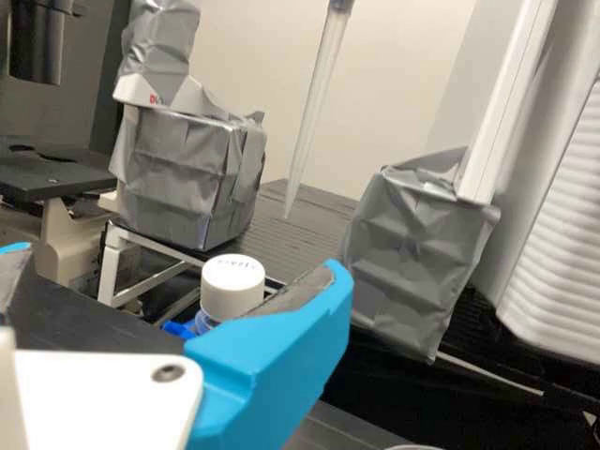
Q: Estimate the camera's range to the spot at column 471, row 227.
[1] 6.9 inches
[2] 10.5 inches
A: [2] 10.5 inches
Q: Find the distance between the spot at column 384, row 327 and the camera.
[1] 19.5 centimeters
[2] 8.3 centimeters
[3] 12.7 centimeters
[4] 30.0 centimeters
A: [4] 30.0 centimeters
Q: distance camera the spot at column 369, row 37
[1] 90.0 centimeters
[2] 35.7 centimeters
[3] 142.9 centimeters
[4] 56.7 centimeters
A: [1] 90.0 centimeters
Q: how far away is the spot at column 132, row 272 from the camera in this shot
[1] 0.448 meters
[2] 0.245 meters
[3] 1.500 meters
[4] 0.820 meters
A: [1] 0.448 meters
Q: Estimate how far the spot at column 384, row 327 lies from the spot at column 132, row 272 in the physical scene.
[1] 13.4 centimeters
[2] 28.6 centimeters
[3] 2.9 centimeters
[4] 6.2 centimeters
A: [2] 28.6 centimeters
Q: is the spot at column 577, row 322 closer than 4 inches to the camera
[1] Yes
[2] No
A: [2] No
